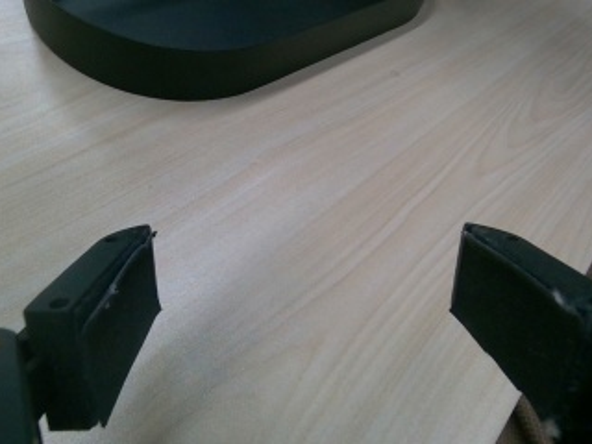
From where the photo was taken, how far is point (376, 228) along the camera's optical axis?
0.186m

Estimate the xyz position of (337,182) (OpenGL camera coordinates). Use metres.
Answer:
(0.019, 0.019, -0.194)

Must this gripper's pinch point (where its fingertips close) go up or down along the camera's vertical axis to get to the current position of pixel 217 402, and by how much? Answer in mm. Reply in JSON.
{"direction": "down", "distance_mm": 51}

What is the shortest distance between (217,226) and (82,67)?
0.328ft

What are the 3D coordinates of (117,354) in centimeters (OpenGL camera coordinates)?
(-3.5, -2.6, -7.5)

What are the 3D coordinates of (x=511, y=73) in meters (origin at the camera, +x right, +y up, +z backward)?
(0.154, 0.107, -0.299)

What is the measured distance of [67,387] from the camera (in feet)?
0.209

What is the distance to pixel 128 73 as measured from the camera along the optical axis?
0.174 m

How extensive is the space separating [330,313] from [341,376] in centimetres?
2.3

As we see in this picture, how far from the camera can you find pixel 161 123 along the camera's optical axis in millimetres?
180

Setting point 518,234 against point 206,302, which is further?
point 518,234

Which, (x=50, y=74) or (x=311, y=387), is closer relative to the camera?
(x=311, y=387)

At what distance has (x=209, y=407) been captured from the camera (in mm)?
128

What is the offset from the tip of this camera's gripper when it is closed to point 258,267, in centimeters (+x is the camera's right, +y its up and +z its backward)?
(-1.6, -1.0, -4.5)

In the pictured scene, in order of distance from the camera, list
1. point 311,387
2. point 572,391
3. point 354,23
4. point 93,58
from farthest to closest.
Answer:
point 354,23, point 93,58, point 311,387, point 572,391

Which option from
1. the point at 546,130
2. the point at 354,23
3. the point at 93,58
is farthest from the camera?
the point at 546,130

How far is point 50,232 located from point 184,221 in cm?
4.8

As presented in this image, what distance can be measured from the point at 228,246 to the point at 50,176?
0.075 metres

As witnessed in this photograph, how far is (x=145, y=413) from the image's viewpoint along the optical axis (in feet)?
0.398

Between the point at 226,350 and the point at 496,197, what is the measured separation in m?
0.165

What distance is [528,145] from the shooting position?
0.840 feet

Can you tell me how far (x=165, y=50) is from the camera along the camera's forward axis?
6.50 inches

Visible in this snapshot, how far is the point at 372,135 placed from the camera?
21.8 cm

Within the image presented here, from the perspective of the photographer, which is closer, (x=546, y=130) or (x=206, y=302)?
(x=206, y=302)

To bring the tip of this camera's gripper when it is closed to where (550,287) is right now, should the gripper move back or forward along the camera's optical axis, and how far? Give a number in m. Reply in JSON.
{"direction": "back", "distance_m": 0.043}

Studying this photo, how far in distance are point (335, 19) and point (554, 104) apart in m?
0.176

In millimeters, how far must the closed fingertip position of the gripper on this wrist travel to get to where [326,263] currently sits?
57
